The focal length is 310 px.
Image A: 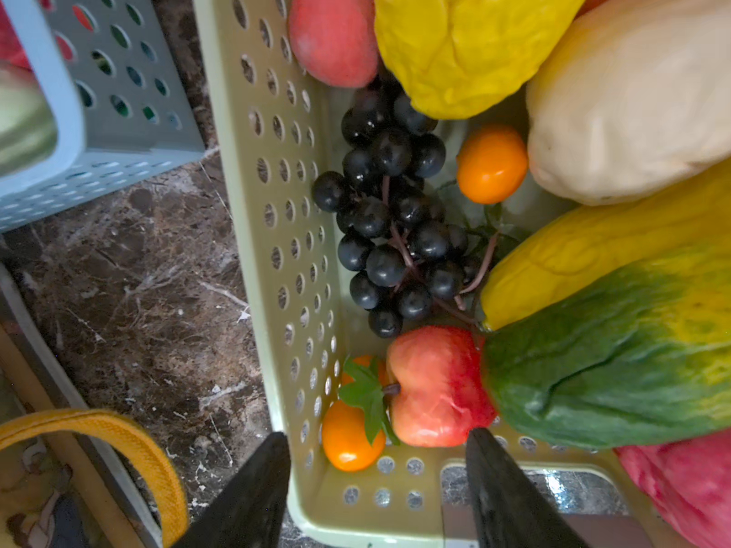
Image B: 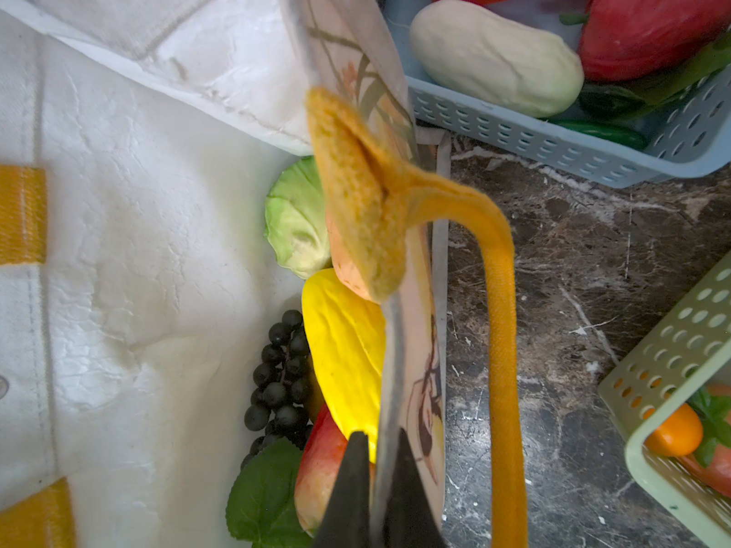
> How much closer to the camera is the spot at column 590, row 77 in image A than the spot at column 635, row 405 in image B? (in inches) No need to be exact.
3 inches
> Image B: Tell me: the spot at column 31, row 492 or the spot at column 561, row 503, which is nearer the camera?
the spot at column 31, row 492
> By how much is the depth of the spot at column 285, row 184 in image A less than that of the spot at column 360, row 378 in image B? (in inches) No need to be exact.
2 inches
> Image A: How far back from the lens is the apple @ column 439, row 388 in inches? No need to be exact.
5 inches
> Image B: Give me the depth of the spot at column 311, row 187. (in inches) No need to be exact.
9 inches
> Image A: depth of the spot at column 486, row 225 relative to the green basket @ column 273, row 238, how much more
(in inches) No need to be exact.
2 inches
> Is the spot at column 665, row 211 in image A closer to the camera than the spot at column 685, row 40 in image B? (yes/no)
yes
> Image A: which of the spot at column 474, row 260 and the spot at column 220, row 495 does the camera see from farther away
the spot at column 474, row 260
